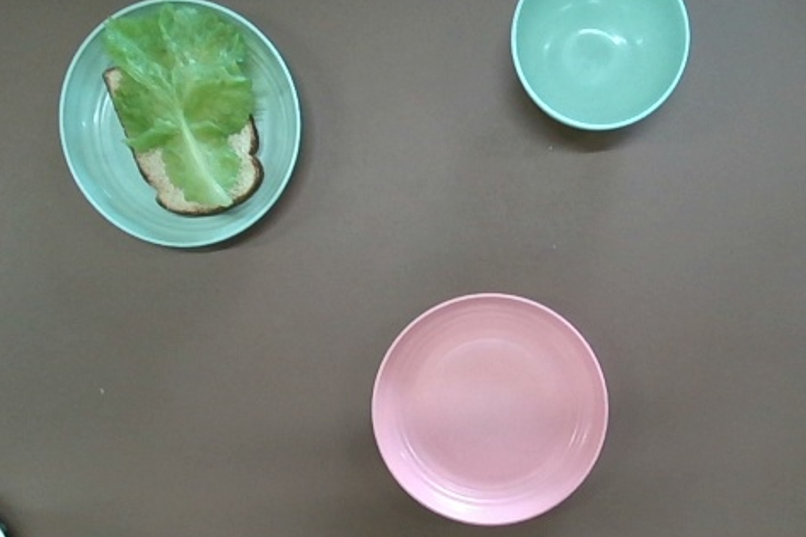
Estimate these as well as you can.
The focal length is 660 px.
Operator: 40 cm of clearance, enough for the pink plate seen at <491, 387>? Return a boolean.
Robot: true
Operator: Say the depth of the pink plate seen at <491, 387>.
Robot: 57.2 cm
